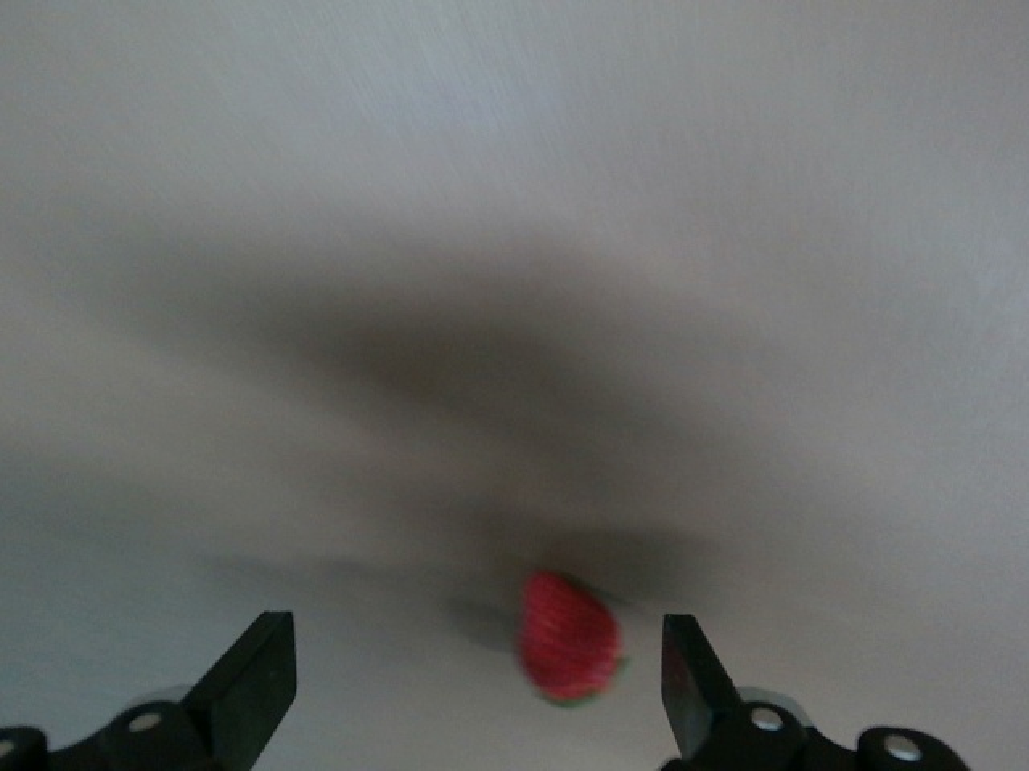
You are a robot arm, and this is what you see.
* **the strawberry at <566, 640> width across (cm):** 3.1
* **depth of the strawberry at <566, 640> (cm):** 18.3
